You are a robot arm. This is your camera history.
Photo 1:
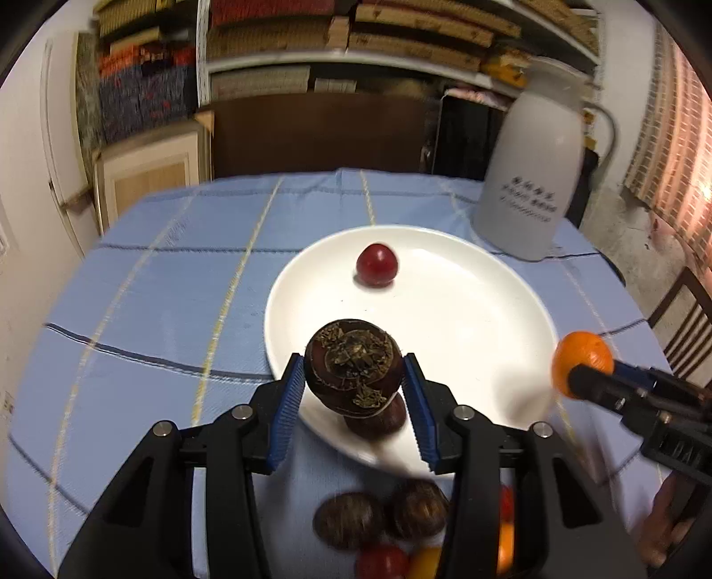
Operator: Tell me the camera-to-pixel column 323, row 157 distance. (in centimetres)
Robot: 96.0 cm
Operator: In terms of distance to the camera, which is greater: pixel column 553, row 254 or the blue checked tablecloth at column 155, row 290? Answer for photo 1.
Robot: Pixel column 553, row 254
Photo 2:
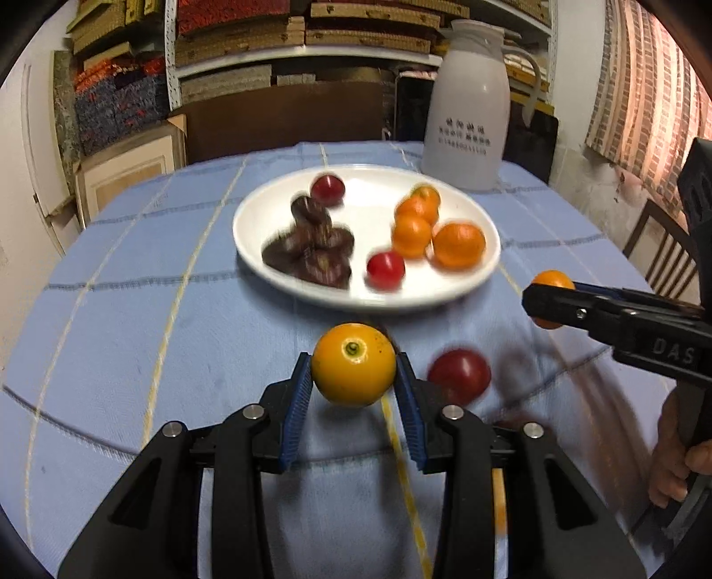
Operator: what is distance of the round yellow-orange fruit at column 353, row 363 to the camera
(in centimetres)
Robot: 9.9 cm
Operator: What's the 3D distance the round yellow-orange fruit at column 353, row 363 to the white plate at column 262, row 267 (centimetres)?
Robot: 11.2 cm
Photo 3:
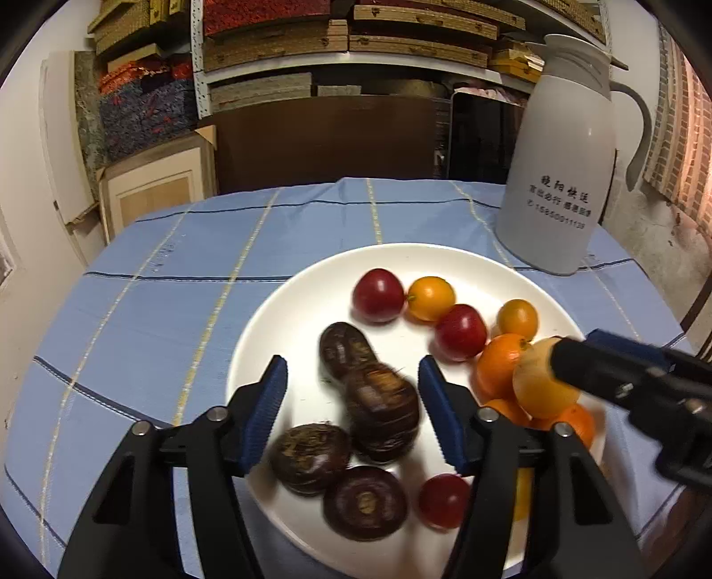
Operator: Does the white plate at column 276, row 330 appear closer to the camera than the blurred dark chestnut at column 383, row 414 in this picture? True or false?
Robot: False
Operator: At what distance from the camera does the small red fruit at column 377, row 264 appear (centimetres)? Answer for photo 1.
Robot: 25.1 cm
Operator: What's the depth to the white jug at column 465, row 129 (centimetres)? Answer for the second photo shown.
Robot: 33.2 cm
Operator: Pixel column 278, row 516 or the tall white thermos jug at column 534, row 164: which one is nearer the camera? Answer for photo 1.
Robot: Pixel column 278, row 516
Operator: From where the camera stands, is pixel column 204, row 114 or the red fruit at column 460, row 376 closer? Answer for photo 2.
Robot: The red fruit at column 460, row 376
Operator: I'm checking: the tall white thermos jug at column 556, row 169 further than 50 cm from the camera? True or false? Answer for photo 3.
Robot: False
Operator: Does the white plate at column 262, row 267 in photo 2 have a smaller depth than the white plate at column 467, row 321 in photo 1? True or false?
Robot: True
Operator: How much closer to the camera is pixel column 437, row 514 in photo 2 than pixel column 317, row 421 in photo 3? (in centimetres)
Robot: 5.1 cm
